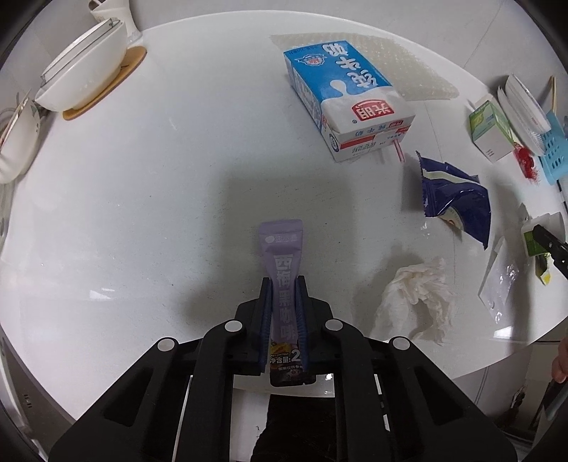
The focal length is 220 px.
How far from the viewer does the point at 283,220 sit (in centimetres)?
14.3

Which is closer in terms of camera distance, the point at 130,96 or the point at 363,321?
the point at 363,321

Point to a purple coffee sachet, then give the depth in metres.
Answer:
(282,263), 0.124 metres

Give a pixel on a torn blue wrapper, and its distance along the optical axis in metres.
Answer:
(458, 199), 0.123 metres

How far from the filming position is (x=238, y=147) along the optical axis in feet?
0.54

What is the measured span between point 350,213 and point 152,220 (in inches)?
5.92

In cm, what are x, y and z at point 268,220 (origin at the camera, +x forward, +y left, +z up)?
(15.0, 0.9, 0.9)

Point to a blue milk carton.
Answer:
(350, 100)

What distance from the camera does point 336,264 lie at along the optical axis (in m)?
0.14

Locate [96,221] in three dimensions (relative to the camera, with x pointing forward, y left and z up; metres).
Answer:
(0.147, 0.170, 0.011)

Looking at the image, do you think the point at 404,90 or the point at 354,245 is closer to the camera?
the point at 354,245

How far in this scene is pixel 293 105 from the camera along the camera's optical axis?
0.582ft

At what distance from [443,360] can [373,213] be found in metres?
0.14

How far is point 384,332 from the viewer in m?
0.12

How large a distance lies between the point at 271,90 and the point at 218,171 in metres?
0.10

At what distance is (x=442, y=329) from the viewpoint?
0.353ft

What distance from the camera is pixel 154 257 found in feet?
0.47

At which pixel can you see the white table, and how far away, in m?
(142,213), 0.150 m

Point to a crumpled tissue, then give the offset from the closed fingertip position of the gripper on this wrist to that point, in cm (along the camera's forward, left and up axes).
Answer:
(415, 295), offset (-1.7, -8.3, -0.3)

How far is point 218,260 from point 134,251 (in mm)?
72

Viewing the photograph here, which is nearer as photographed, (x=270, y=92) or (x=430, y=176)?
(x=430, y=176)

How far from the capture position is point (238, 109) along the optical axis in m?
0.17
